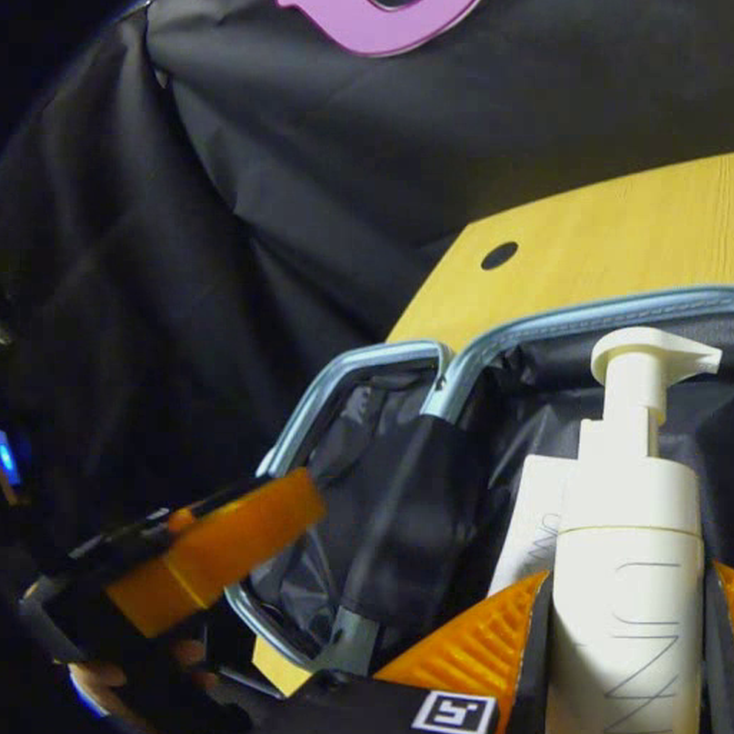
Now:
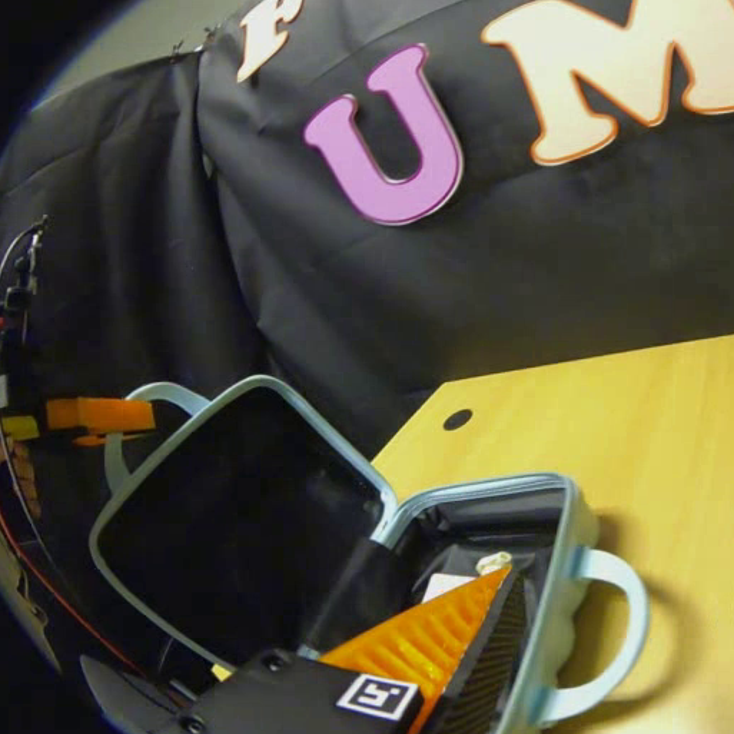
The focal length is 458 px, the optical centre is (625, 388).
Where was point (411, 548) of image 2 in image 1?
[482, 418]
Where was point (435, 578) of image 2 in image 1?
[526, 462]
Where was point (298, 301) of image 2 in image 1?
[281, 169]
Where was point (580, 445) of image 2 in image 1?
[687, 264]
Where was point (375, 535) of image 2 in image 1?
[429, 405]
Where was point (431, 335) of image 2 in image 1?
[446, 171]
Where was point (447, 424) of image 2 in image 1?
[486, 263]
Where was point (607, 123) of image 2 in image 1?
out of view
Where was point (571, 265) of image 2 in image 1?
[637, 65]
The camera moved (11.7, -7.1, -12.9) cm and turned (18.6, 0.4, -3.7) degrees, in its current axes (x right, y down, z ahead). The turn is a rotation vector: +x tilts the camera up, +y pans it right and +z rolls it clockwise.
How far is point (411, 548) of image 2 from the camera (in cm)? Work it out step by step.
In image 1: (482, 418)
Lens distortion: too large to triangulate
Depth by eye ~ 42.3 cm
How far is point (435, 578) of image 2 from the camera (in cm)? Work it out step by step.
In image 1: (526, 462)
Lens distortion: too large to triangulate
Depth by eye ~ 40.3 cm
